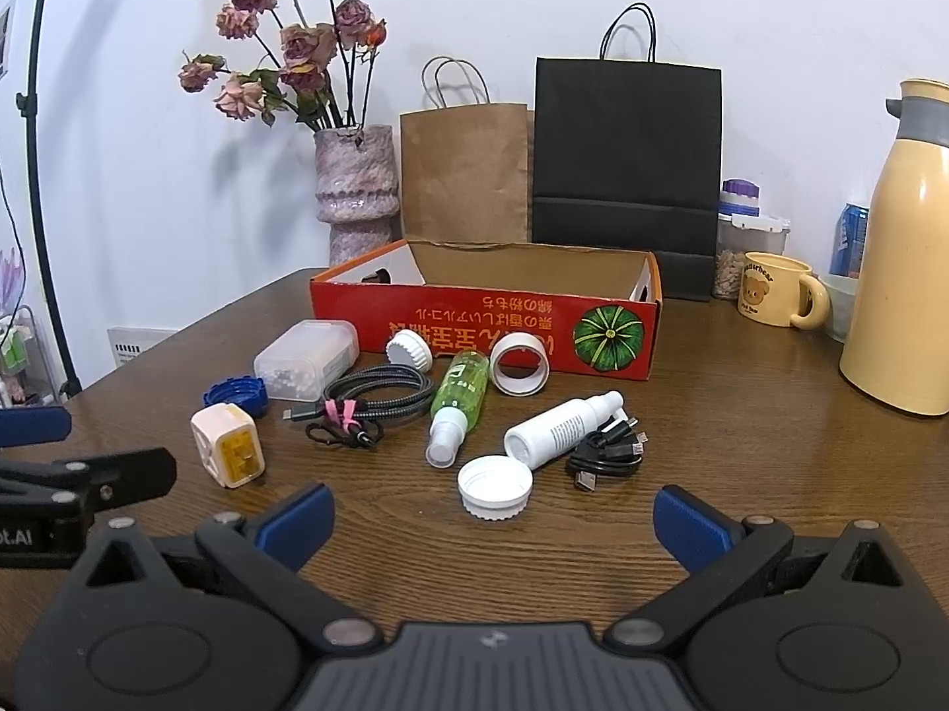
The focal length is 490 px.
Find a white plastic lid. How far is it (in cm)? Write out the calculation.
Location: (492, 484)
Endpoints: (458, 487), (531, 487)
Size in the image = 531 - 458 = 73 px
Real size ≈ 3.9 cm
Distance = focal length · real size / size in the image = 490 · 3.9 / 73 = 26.2 cm
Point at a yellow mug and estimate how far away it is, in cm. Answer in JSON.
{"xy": [775, 284], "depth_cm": 52.6}
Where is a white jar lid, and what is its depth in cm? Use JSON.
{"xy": [745, 222], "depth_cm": 57.7}
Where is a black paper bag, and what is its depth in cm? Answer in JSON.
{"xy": [628, 138], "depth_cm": 57.3}
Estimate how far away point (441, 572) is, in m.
0.221
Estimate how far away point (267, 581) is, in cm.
6.4
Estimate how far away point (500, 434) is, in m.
0.335
